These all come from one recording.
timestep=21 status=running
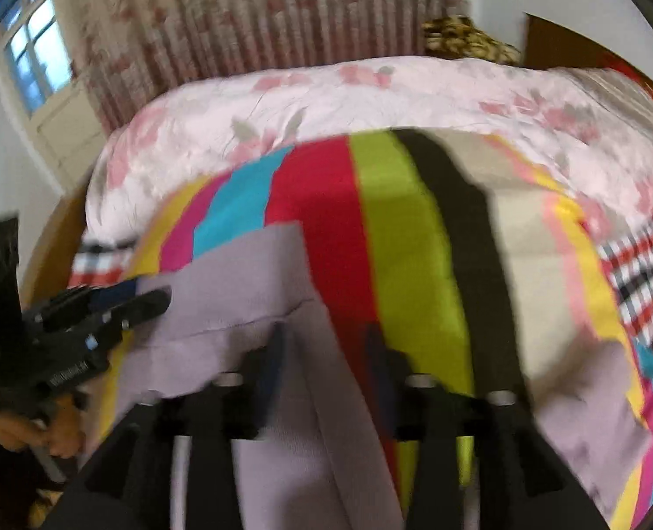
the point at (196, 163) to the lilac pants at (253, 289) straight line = 42.4 cm
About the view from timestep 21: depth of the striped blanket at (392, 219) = 15.5 cm
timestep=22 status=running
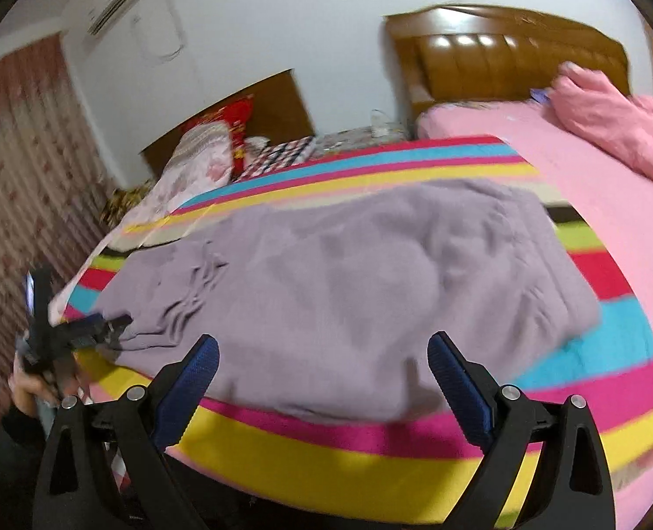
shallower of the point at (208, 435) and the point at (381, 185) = The point at (208, 435)
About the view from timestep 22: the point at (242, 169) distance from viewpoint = 136.7 cm
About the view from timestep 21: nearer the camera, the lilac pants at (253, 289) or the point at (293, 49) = The lilac pants at (253, 289)
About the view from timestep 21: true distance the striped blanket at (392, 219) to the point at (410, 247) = 2.3 cm
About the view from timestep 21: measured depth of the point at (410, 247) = 14.2 cm
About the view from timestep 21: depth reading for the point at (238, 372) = 8.2 cm
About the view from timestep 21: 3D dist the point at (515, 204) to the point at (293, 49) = 173.1 cm
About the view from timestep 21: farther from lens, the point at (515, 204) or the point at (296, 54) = The point at (296, 54)
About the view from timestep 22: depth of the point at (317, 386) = 16.5 cm
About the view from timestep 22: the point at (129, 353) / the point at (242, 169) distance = 130.5 cm
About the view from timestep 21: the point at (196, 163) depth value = 44.9 cm
